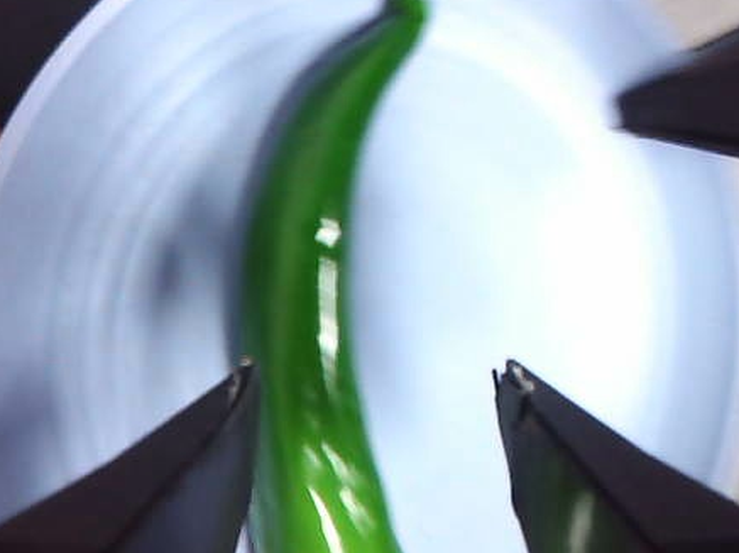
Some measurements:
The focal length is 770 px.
### left/right + up/down from the tool axis to the plate at [80, 247]
left 7.1 centimeters, then up 0.4 centimeters

### What's the remaining forward stroke to the plate at [80, 247]?
5.5 centimeters

### Along the gripper's pointing direction, how far is the fingertip plane from the pepper at [318, 384]?
4.6 centimeters

